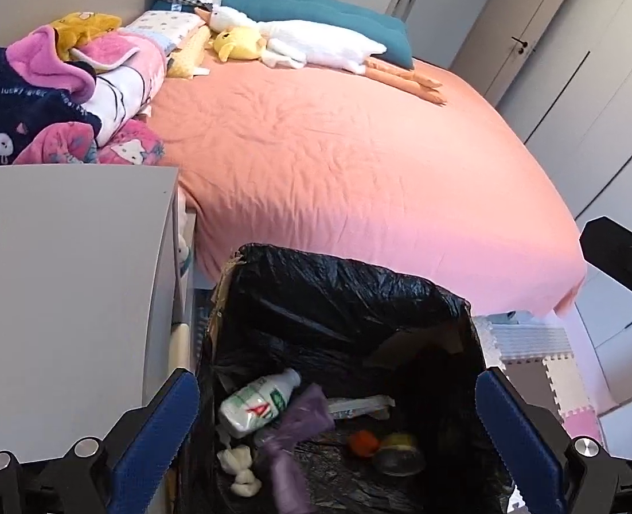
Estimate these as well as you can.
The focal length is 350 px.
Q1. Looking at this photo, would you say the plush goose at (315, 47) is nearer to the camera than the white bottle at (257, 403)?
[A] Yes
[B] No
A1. B

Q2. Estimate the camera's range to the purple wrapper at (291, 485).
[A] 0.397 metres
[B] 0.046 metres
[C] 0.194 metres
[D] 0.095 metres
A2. A

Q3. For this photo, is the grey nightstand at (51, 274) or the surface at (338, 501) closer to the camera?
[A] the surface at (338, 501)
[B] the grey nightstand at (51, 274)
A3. B

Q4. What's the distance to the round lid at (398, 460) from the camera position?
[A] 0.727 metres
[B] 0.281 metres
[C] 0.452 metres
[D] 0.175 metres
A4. C

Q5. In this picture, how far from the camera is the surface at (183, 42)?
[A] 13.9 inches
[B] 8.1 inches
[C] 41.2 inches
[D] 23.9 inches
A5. C

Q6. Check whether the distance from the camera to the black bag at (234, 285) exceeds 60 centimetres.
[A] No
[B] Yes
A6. A

